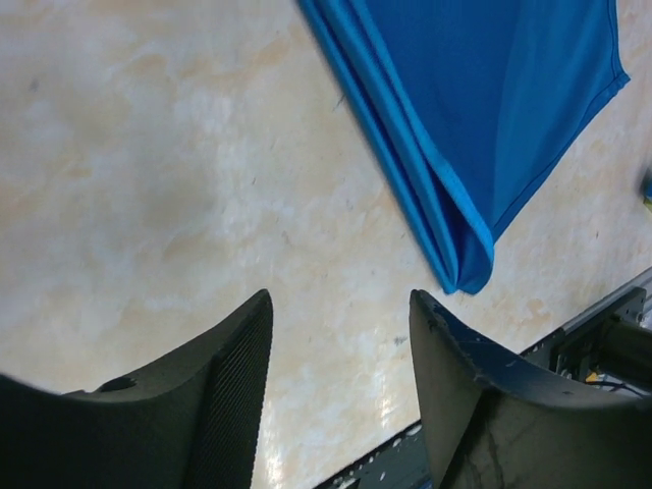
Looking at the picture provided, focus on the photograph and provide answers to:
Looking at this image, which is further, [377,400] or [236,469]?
[377,400]

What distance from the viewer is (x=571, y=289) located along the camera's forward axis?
0.42m

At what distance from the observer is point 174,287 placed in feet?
0.62

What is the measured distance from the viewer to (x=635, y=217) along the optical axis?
0.46 meters

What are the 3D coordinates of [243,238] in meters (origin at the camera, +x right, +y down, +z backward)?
(-0.037, -0.003, -0.200)

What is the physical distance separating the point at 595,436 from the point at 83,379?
18.5 centimetres

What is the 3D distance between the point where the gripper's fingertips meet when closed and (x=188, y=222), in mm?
76

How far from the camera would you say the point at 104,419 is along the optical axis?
0.05m

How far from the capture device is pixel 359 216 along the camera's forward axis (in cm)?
23.6

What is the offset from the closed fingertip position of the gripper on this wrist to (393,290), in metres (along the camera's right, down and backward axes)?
(0.036, 0.009, -0.119)

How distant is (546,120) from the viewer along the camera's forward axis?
0.31 metres

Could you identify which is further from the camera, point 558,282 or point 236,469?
point 558,282

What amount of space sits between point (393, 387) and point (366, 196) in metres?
0.14

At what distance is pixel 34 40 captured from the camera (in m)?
0.14

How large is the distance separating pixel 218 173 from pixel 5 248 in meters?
0.08

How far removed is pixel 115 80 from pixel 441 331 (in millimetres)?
137

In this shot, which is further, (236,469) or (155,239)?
(155,239)

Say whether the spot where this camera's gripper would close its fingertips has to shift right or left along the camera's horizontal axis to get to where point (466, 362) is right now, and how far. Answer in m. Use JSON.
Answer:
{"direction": "right", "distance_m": 0.022}

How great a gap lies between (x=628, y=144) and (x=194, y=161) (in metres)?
0.41

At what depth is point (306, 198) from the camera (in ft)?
0.70

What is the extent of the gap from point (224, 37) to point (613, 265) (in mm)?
469

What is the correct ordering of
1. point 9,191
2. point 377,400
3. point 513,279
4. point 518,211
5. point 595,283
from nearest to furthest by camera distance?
1. point 9,191
2. point 377,400
3. point 518,211
4. point 513,279
5. point 595,283

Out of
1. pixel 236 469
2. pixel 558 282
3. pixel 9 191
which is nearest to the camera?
pixel 236 469

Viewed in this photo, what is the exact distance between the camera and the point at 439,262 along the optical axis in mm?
272

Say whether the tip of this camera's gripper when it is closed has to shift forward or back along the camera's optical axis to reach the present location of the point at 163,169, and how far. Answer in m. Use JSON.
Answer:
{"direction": "forward", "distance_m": 0.023}

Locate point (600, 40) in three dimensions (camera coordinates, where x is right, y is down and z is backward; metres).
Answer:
(0.206, -0.154, -0.320)

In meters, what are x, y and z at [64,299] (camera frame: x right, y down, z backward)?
(-0.096, 0.020, -0.165)
